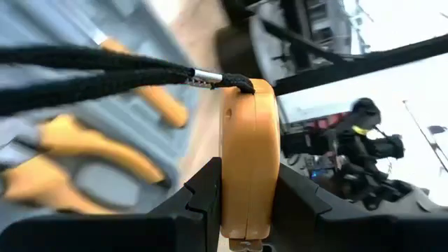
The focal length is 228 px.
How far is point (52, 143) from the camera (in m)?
0.12
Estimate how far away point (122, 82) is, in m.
0.06
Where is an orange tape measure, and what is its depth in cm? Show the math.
Position in the image: (246, 157)
Endpoints: (221, 165), (279, 165)
Size in pixels = 279 - 221 = 58 px
Real size ≈ 2.0 cm
Distance = focal length * real size / size in pixels = 228 * 2.0 / 58 = 7.9 cm
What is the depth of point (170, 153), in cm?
21.8
